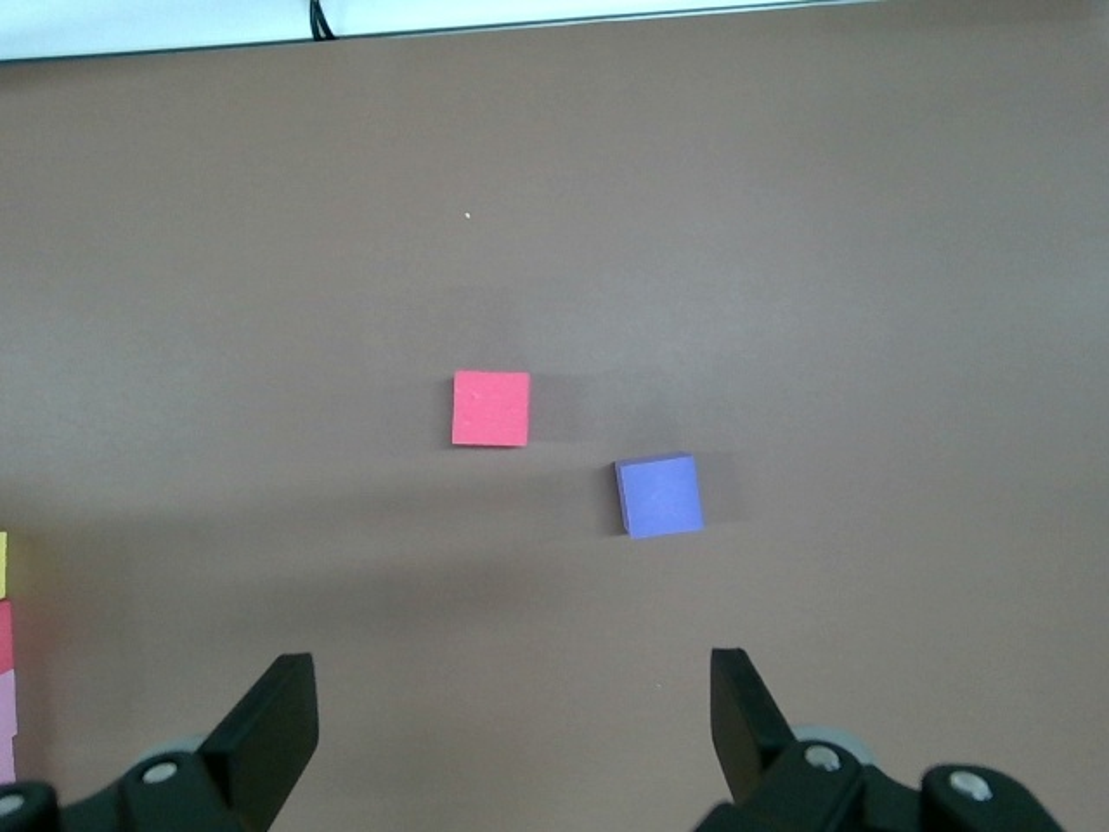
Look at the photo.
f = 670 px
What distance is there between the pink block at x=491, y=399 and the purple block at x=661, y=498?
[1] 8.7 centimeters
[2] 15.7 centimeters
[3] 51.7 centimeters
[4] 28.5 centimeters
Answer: [2] 15.7 centimeters
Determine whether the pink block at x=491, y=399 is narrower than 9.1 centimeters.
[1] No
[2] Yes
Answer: [2] Yes
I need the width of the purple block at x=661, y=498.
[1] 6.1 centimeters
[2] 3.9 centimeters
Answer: [1] 6.1 centimeters
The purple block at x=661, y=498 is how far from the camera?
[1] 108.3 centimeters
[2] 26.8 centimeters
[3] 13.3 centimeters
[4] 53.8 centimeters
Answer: [4] 53.8 centimeters
